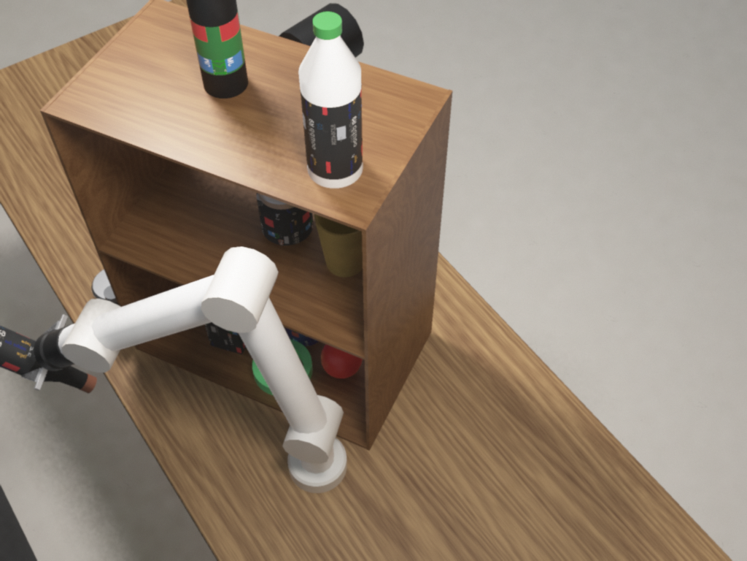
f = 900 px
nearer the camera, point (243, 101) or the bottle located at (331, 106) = the bottle located at (331, 106)
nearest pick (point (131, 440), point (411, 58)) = point (131, 440)
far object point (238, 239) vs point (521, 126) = point (521, 126)
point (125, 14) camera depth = 11.7 ft
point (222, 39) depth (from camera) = 3.7 ft
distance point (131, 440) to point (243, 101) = 5.0 ft
